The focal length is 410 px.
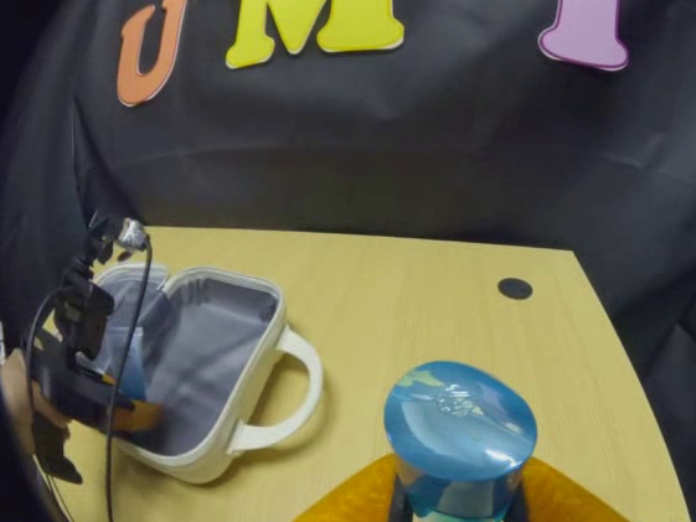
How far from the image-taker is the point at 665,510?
233 mm

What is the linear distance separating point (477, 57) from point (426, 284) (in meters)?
0.434

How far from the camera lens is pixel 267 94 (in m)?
0.694

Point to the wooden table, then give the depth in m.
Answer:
(405, 316), 0.562 m

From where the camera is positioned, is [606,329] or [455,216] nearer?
[606,329]

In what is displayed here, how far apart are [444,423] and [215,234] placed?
33.09 inches

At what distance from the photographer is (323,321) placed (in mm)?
566

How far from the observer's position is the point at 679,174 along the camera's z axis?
22.63 inches

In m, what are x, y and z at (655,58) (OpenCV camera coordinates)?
(0.495, -0.436, 0.484)

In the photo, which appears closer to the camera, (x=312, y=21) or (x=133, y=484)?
(x=133, y=484)

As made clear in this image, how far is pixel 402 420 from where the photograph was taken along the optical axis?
0.270 ft

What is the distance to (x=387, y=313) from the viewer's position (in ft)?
1.876

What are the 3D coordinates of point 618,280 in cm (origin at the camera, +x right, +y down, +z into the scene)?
(57.1, 3.5, 73.2)

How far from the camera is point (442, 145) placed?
0.669 meters

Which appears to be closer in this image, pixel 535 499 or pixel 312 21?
pixel 535 499

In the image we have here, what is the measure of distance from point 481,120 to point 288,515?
2.245 feet

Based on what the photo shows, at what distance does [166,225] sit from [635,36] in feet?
3.427

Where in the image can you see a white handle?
(313, 389)

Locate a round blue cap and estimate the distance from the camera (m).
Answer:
(459, 434), 0.076 m

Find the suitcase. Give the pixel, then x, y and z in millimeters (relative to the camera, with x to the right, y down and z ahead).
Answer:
(218,365), at (-166, 138, 475)

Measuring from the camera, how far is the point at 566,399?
39.4 centimetres
